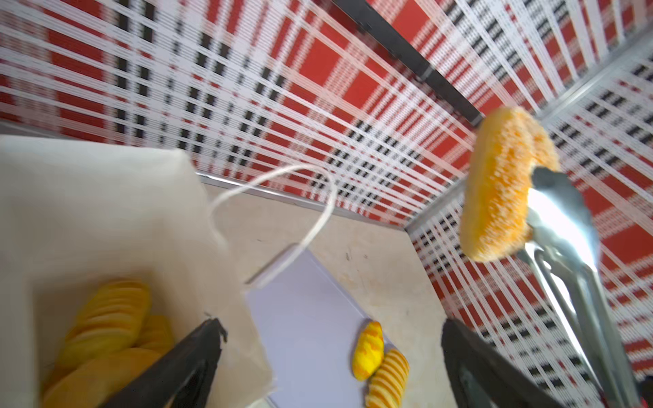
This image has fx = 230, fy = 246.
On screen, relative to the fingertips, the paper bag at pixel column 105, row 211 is higher.
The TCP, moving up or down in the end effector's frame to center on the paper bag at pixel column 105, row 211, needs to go 26 millimetres down.
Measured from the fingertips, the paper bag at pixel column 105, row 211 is 275 millimetres away.
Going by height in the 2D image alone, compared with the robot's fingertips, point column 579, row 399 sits lower.
